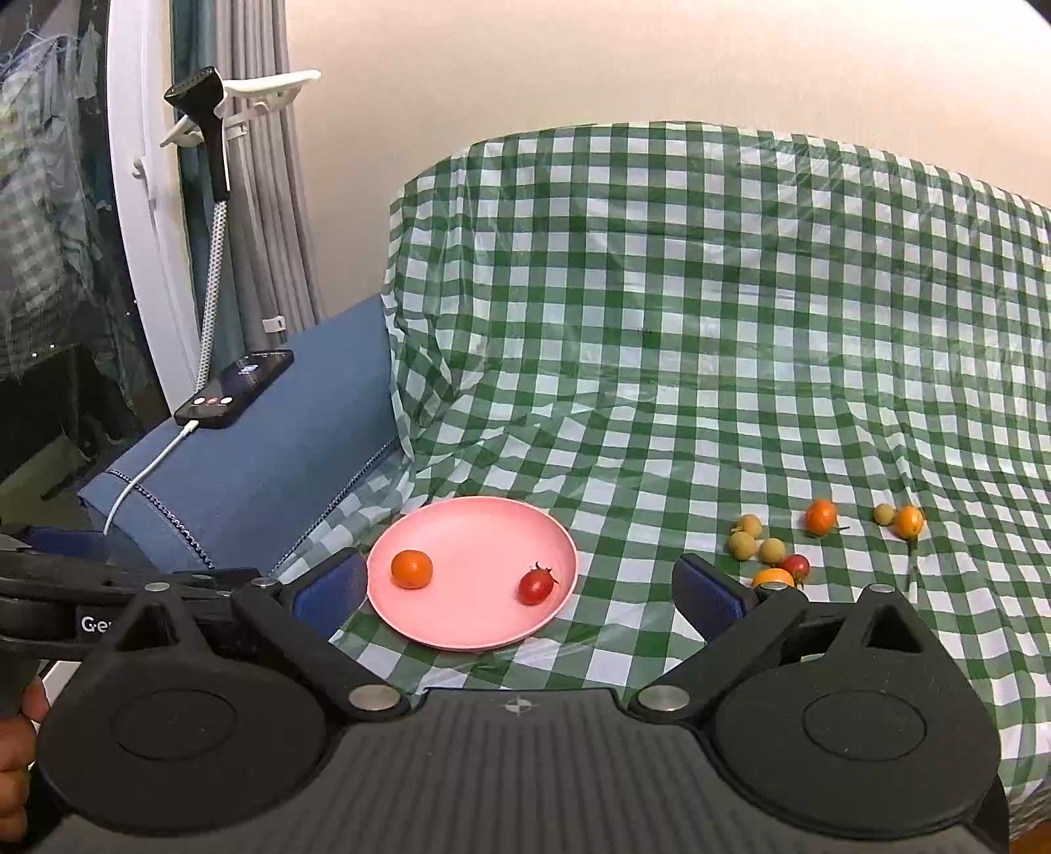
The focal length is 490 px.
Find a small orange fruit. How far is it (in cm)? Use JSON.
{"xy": [412, 569], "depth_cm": 42.8}
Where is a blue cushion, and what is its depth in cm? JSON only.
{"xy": [263, 447], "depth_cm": 42.3}
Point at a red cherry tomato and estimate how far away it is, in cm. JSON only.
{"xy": [536, 586], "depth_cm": 41.2}
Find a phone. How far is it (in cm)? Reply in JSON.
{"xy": [235, 388], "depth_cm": 45.0}
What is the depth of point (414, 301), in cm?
72.5
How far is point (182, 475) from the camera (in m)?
0.353
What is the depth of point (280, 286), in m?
0.980
